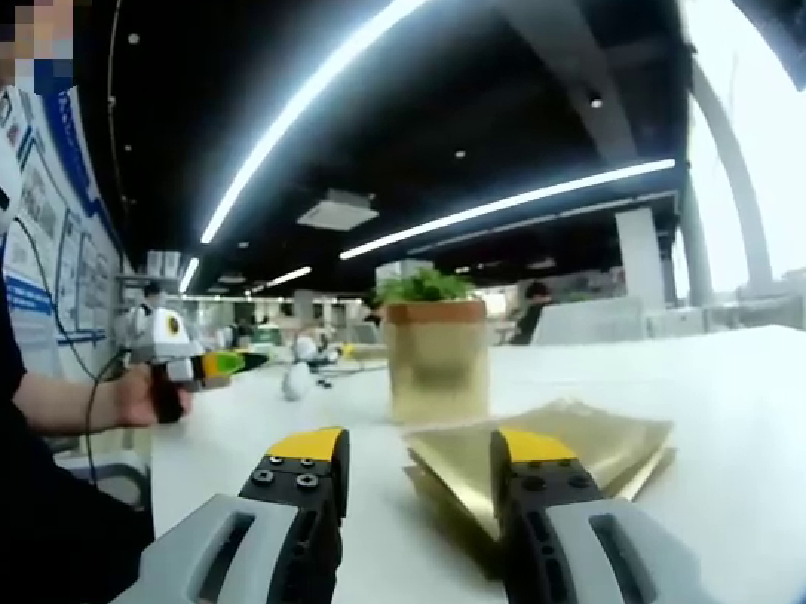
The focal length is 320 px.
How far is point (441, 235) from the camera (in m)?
5.331
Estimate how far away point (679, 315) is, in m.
2.090
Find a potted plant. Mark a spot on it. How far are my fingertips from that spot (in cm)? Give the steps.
Where the fingertips would meet: at (441, 418), depth ≈ 12.8 cm
Potted plant: at (435, 327), depth ≈ 37.9 cm
Ahead = object depth - fingertip depth = 37.9 - 12.8 = 25.1 cm
Right of the fingertips ≈ 1.3 cm
Down from the fingertips ≈ -1.1 cm
Straight-line distance = sqrt(ahead^2 + right^2 + down^2) = sqrt(25.1^2 + 1.3^2 + (-1.1)^2) = 25.2 cm
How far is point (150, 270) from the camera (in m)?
4.311
